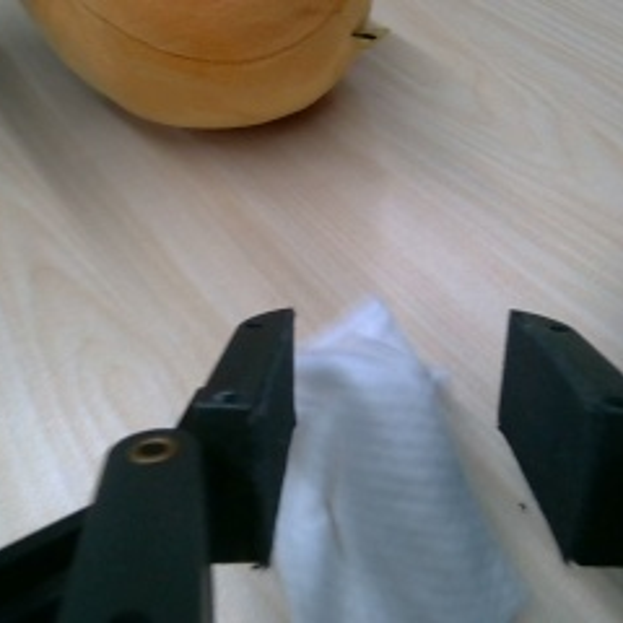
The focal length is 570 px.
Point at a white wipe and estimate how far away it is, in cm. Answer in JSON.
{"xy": [388, 551], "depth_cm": 11.5}
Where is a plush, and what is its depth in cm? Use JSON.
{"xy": [206, 63], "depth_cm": 17.2}
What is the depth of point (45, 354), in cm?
16.7
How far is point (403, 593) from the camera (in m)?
0.108
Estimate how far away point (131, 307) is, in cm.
17.4
